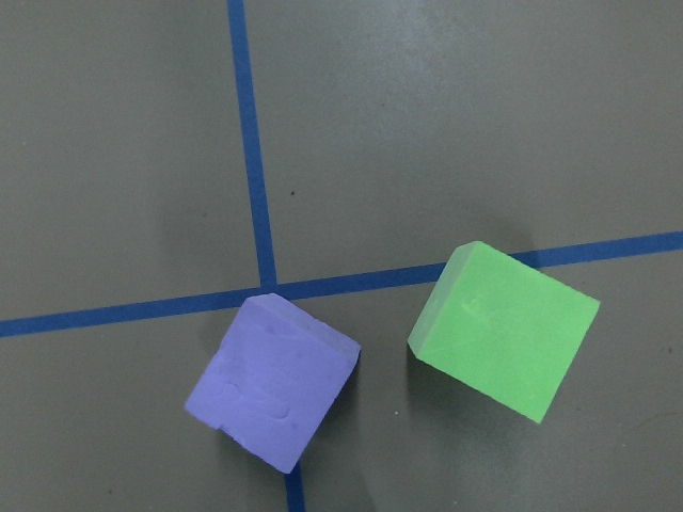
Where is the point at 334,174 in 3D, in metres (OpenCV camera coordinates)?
(-0.004, -0.046, 0.285)

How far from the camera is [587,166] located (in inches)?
10.80

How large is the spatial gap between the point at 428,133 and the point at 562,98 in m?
0.08

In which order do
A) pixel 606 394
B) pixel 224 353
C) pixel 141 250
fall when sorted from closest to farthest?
pixel 224 353 < pixel 606 394 < pixel 141 250

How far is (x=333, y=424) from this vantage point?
28.0 centimetres

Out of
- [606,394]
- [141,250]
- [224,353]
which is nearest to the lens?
[224,353]

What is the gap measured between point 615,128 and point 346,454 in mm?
237

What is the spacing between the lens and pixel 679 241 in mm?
269

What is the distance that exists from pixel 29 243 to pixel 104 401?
106mm

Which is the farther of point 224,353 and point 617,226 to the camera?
point 617,226

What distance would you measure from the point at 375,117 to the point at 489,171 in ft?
0.24

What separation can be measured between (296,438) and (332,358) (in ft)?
0.13

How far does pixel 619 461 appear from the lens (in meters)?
0.27

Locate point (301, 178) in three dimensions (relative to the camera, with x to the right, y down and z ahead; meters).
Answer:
(-0.023, -0.044, 0.287)

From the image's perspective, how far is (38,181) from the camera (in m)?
0.30

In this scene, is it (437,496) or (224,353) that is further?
(437,496)

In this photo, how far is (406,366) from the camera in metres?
0.28

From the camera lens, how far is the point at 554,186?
27.5 centimetres

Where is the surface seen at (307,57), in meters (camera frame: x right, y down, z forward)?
(-0.020, -0.116, 0.289)

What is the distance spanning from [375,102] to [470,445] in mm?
201

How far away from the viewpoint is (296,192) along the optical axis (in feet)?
0.94

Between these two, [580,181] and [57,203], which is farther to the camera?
[57,203]

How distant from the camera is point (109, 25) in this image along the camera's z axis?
0.30 meters
